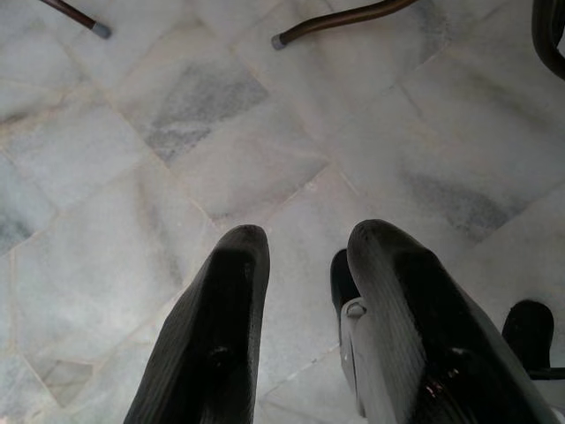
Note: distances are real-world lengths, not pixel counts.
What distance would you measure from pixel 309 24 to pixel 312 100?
133 mm

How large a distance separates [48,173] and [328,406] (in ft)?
2.373

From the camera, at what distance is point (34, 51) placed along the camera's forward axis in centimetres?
79.9

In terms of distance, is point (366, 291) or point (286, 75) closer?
point (366, 291)

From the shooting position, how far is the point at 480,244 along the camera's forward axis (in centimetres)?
63.4

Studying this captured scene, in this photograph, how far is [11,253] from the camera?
734 mm

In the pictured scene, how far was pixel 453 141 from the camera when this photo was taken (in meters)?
0.662

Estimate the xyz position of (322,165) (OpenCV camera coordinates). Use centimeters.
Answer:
(7.3, -8.6, 67.8)

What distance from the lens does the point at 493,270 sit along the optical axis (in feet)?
2.056

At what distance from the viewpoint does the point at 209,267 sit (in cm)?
7.3

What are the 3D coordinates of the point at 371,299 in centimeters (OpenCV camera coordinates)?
(2.0, 2.0, 8.0)

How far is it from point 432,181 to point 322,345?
1.183 feet

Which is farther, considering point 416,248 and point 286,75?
point 286,75

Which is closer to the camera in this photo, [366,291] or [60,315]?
[366,291]

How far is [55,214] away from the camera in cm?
73.2

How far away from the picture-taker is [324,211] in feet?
2.193

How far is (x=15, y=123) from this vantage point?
77.3 cm

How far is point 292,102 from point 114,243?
1.475 feet

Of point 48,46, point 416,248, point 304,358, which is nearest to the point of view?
point 416,248

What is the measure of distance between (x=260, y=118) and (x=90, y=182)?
1.225 ft

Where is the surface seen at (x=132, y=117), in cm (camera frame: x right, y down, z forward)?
(-31.3, -19.2, 73.5)

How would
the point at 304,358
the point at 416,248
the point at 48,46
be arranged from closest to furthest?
the point at 416,248 < the point at 304,358 < the point at 48,46

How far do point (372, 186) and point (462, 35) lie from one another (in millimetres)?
352
